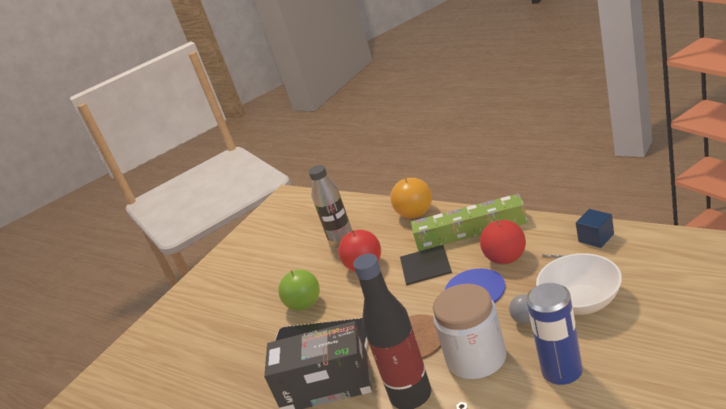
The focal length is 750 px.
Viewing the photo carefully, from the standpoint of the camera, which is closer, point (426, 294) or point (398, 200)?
point (426, 294)

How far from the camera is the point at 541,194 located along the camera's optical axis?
266.3cm

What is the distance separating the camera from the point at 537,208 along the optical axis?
2596 mm

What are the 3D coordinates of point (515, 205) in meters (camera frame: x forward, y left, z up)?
(1.258, -0.257, -0.002)

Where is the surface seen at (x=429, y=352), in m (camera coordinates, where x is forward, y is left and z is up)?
(1.074, -0.095, -0.212)

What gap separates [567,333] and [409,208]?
48.2 cm

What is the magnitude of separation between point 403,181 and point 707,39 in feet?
3.778

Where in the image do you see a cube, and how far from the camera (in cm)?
[595, 228], 115.1 cm

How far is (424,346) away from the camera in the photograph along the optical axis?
108.8 centimetres

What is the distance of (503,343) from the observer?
101.5cm

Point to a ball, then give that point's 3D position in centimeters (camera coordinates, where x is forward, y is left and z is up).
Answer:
(519,310), at (105.0, -22.0, -14.8)

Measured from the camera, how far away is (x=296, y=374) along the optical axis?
1.020m

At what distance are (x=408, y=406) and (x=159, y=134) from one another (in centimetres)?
167.3

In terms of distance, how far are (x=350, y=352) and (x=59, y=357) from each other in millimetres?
1969

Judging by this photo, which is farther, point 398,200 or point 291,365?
point 398,200

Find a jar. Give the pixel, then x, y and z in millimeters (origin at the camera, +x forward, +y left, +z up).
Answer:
(469,331), at (964, -137, -163)

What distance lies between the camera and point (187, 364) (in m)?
1.207

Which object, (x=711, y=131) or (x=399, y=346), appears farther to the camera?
(x=711, y=131)

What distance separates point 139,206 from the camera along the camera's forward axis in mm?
2404

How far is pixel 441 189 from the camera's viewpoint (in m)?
2.873

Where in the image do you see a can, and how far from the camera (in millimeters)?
[555, 333], 912 millimeters
